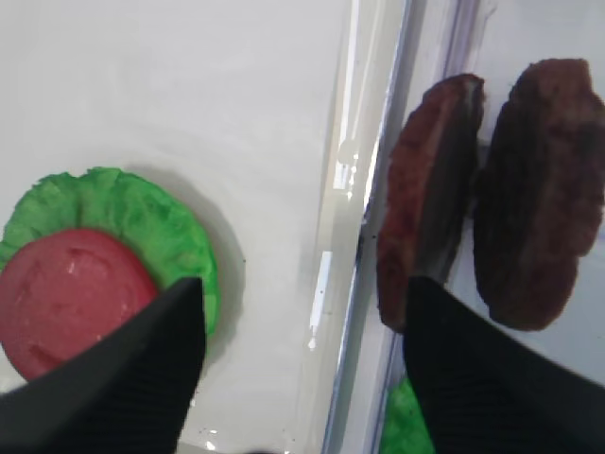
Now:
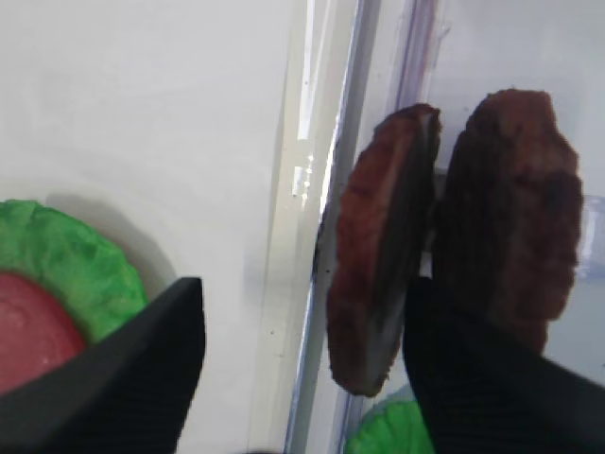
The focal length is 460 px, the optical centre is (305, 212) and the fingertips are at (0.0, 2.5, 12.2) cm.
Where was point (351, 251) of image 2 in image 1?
[400, 194]
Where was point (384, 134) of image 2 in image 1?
[431, 97]
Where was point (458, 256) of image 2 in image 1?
[496, 215]
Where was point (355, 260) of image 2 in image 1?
[404, 202]
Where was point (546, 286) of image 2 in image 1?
[576, 223]
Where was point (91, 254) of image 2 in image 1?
[165, 215]
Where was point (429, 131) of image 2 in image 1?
[473, 101]
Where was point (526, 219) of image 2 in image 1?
[559, 166]
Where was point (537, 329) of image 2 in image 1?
[568, 264]
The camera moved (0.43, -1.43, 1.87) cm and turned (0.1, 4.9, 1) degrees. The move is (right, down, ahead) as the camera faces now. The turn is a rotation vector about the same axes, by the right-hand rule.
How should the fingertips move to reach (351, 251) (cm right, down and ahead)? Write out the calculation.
Same point in image 1: (400, 194)
Lens distortion: small
With the camera's turn undone = (400, 194) rotated by (-0.1, -4.9, -1) degrees = (359, 194)
Shift in y = 194 − 251 = -57 px
Pixels from centre = 194 − 212 = -18 px
Depth = (focal length × move down − pixels from centre × move ahead) ÷ shift = (460 × (-1.43) − (-18) × 1.87) ÷ (-57) = (-657.8 − (-33.66)) ÷ (-57) = -624.14 ÷ (-57) = 10.9 cm
Right of the camera = (x − centre x) × depth ÷ focal length = (351 − 305) × 10.9 ÷ 460 = 1.1 cm
Down from the camera = (y − centre y) × depth ÷ focal length = (251 − 212) × 10.9 ÷ 460 = 0.9 cm
Offset = (right, down, depth) − fingertips = (1.1, 0.9, 10.9) − (0.0, 2.5, 12.2) = (1.1, -1.6, -1.3) cm
If I closed now, would that point be between the fingertips? no
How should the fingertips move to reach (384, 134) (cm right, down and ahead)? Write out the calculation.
Same point in image 1: (431, 97)
Lens distortion: small
With the camera's turn undone = (431, 97) rotated by (-0.1, -4.9, -1) degrees = (388, 98)
Shift in y = 98 − 134 = -36 px
Pixels from centre = 98 − 212 = -114 px
Depth = (focal length × move down − pixels from centre × move ahead) ÷ shift = (460 × (-1.43) − (-114) × 1.87) ÷ (-36) = (-657.8 − (-213.18)) ÷ (-36) = -444.62 ÷ (-36) = 12.4 cm
Right of the camera = (x − centre x) × depth ÷ focal length = (384 − 305) × 12.4 ÷ 460 = 2.1 cm
Down from the camera = (y − centre y) × depth ÷ focal length = (134 − 212) × 12.4 ÷ 460 = -2.1 cm
Offset = (right, down, depth) − fingertips = (2.1, -2.1, 12.4) − (0.0, 2.5, 12.2) = (2.1, -4.6, 0.2) cm
If I closed now, would that point be between the fingertips? no
